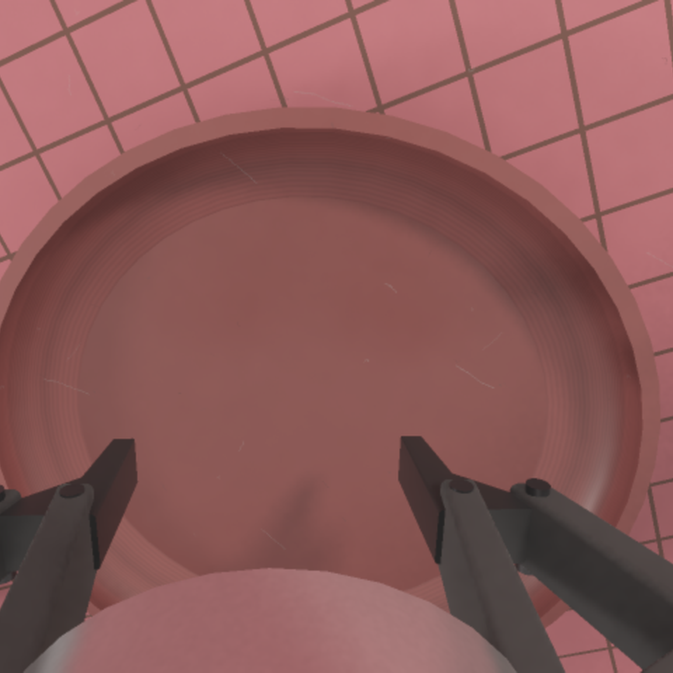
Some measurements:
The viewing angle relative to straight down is 22°.
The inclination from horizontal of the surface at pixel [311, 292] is 0°.
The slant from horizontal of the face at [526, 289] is 22°.
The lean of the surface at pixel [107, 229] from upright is 56°.
